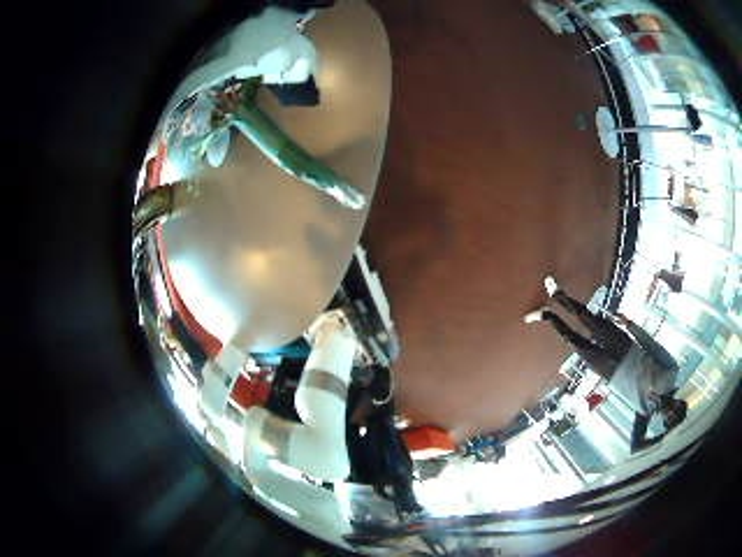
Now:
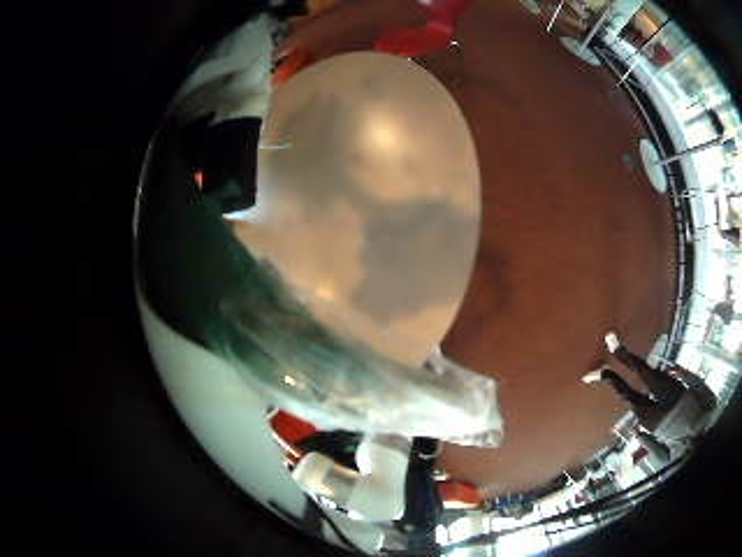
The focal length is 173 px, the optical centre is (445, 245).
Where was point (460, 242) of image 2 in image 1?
[367, 148]
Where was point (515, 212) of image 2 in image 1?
[458, 154]
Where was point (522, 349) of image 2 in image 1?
[466, 290]
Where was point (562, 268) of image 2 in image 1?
[503, 213]
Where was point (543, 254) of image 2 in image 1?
[485, 198]
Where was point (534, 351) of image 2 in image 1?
[477, 292]
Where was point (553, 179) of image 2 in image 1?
[500, 126]
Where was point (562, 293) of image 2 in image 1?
[502, 237]
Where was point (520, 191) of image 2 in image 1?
[465, 134]
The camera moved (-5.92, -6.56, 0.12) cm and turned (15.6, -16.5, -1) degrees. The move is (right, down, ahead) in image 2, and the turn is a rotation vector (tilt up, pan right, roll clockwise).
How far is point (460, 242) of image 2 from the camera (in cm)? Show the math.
Same point in image 1: (367, 148)
Lens distortion: too large to triangulate
Depth by eye ≈ 25.4 cm
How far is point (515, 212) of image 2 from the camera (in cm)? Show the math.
Same point in image 1: (458, 154)
Lens distortion: small
With the camera's turn undone = (458, 154) rotated by (-15.6, 16.5, 1) degrees = (508, 205)
Disparity in x = 508 - 515 = -7 px, too small to triangulate
Depth by eye ≈ 107.4 cm
